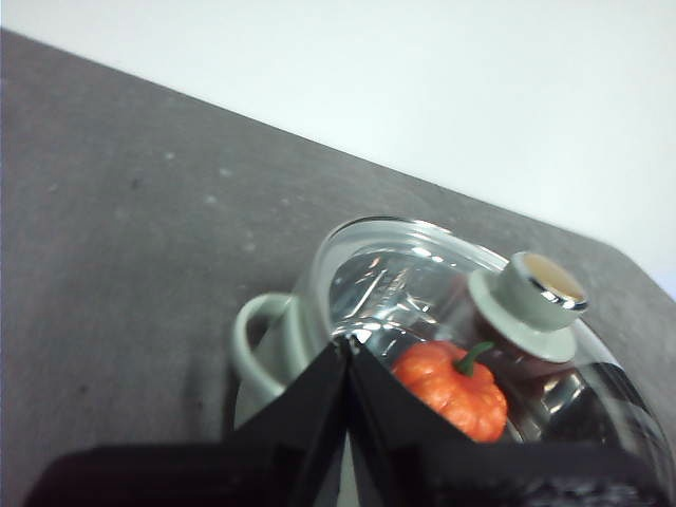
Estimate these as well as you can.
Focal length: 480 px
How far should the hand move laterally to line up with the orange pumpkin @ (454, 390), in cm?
6.7 to the right
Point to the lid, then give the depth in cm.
(423, 286), 38.1 cm
